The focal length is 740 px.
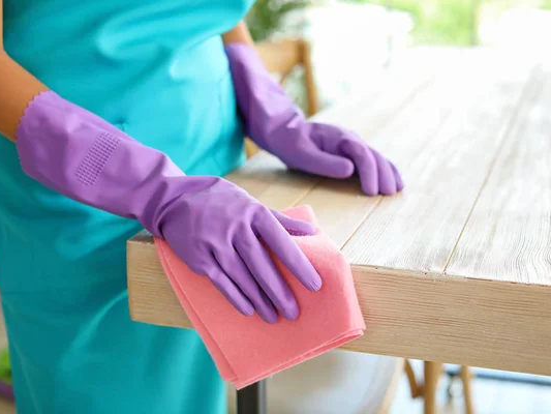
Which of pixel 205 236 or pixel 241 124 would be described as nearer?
pixel 205 236

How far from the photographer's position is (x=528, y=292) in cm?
67

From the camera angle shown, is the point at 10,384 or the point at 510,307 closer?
the point at 510,307

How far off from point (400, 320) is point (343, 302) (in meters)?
0.06

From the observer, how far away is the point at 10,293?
3.23ft

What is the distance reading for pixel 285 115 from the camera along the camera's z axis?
43.1 inches

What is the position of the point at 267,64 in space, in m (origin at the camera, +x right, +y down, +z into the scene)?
(-0.02, -0.35, 1.84)

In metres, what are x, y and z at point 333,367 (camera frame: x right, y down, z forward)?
(0.12, 0.33, 1.53)

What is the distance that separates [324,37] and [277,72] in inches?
73.3

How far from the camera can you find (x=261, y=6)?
3.33 m

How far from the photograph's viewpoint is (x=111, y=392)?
3.16 feet

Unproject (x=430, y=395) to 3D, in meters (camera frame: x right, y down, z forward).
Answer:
(0.30, 0.37, 1.44)

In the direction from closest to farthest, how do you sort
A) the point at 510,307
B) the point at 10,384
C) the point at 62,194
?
the point at 510,307
the point at 62,194
the point at 10,384

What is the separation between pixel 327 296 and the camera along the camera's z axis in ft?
2.29

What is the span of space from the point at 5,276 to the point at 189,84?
358 millimetres

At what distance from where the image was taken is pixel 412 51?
2.00m

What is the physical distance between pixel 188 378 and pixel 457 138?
566 millimetres

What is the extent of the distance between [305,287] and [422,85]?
991 mm

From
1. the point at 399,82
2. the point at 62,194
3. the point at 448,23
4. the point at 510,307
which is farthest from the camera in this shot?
the point at 448,23

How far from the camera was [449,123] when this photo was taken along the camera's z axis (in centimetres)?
128

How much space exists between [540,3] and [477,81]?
212cm

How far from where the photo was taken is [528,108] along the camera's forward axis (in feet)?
4.56

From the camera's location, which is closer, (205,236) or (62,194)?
(205,236)
